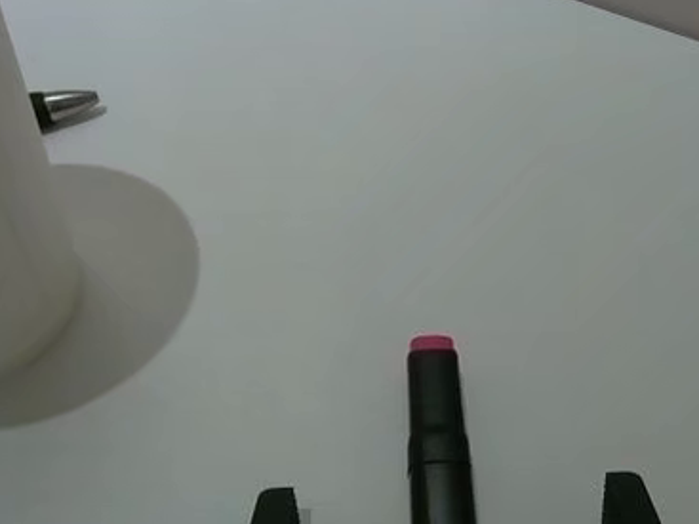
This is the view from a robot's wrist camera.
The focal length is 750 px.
Prompt: If you stretched a string from the red-tipped pen at pixel (435, 456) straight to the point at (21, 147), how long would it be?
Response: 11.5 centimetres

Prompt: Answer this for the image: the point at (21, 147) closer to the camera than the point at (355, 433)?
Response: yes

Prompt: Estimate depth: the red-tipped pen at pixel (435, 456).
Response: 17.6 centimetres

Prompt: Compute the depth of the point at (648, 279) in camera coordinates.
Response: 22.7 centimetres

Prompt: does the point at (559, 65) exceed 39 centimetres in distance from the camera
Response: no

Prompt: Estimate how far from the lens the point at (271, 364) is.
Response: 21.1 centimetres

Prompt: Could you estimate how far the point at (555, 279) is from the camera?
Response: 22.7 centimetres

Prompt: How far is the point at (608, 370) from me, looking through this camera?
Response: 20.8 centimetres

